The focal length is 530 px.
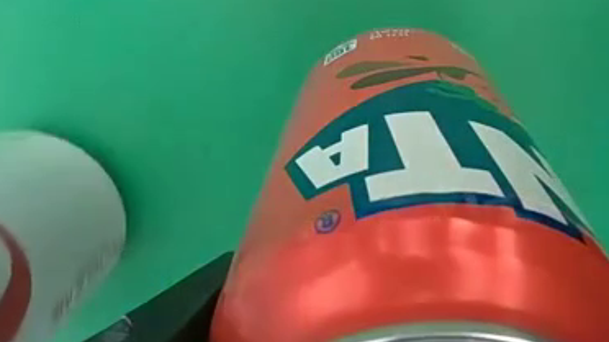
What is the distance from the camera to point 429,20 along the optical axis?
0.19m

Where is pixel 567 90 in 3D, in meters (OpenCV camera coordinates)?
(0.101, -0.031, 0.194)

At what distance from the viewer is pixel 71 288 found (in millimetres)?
162

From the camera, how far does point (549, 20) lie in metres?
0.19

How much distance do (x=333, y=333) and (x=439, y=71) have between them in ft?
0.23

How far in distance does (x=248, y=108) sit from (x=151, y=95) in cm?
3.5

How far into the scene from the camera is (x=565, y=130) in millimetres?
198

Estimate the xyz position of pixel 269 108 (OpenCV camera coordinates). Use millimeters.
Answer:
(-12, -23, 199)

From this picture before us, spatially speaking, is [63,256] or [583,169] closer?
[63,256]

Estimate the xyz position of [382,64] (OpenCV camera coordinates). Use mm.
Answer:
(18, -24, 119)

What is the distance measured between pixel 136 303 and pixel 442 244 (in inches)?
7.18

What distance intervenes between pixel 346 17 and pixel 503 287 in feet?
0.48

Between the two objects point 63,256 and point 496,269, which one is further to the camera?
point 63,256

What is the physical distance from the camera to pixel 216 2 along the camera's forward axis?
19.1cm

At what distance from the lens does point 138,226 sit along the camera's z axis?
8.36 inches

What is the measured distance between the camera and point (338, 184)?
80 mm

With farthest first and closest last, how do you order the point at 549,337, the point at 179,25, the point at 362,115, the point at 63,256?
the point at 179,25 → the point at 63,256 → the point at 362,115 → the point at 549,337

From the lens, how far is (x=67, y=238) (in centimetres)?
16.2

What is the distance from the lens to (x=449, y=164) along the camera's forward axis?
0.08 m

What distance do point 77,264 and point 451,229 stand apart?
13.4cm

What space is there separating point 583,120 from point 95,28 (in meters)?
0.18

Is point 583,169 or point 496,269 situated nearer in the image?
point 496,269

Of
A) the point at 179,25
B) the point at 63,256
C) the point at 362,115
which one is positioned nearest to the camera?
the point at 362,115
